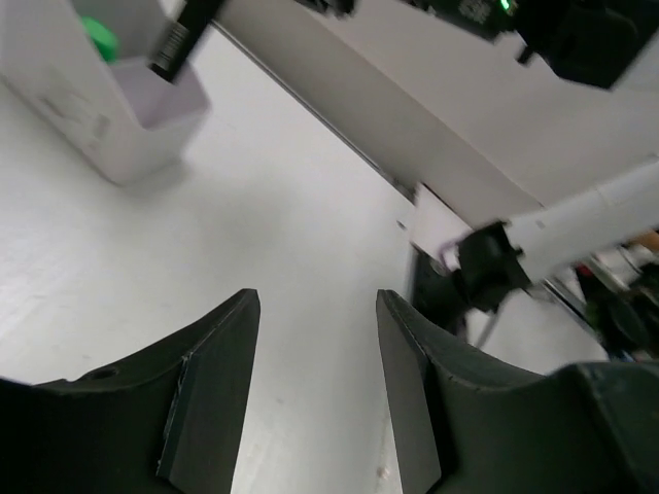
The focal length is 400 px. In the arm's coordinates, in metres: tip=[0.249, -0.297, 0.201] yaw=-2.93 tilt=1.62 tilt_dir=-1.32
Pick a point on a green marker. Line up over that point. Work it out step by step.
Green marker: pixel (101, 36)
Going straight down, the gripper lands at: (150, 437)
Offset right in the picture ≈ -0.140 m
Offset up in the picture ≈ 0.225 m
Picture right, in the arm's axes = (cos(yaw), sin(yaw)) = (cos(-2.93), sin(-2.93)) = (-0.978, -0.210)
Picture up, in the arm's axes = (-sin(yaw), cos(yaw)) = (0.210, -0.978)
Move = offset right × picture right + offset up × picture up = -0.140 × (-0.978, -0.210) + 0.225 × (0.210, -0.978) = (0.184, -0.191) m
Goal = tip + move = (0.249, -0.297) + (0.184, -0.191) = (0.433, -0.488) m
Length of the move = √(0.184² + (-0.191)²) = 0.265 m
Lined up already (within 0.02 m)? 0.265 ≥ 0.02, so no
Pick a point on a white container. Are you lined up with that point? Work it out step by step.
White container: pixel (131, 120)
Going straight down, the gripper lands at: (150, 437)
Offset right in the picture ≈ -0.098 m
Offset up in the picture ≈ 0.193 m
Picture right, in the arm's axes = (cos(yaw), sin(yaw)) = (cos(-2.93), sin(-2.93)) = (-0.978, -0.210)
Picture up, in the arm's axes = (-sin(yaw), cos(yaw)) = (0.210, -0.978)
Move = offset right × picture right + offset up × picture up = -0.098 × (-0.978, -0.210) + 0.193 × (0.210, -0.978) = (0.136, -0.168) m
Goal = tip + move = (0.249, -0.297) + (0.136, -0.168) = (0.385, -0.465) m
Length of the move = √(0.136² + (-0.168)²) = 0.216 m
Lined up (within 0.02 m)? 0.216 ≥ 0.02, so no
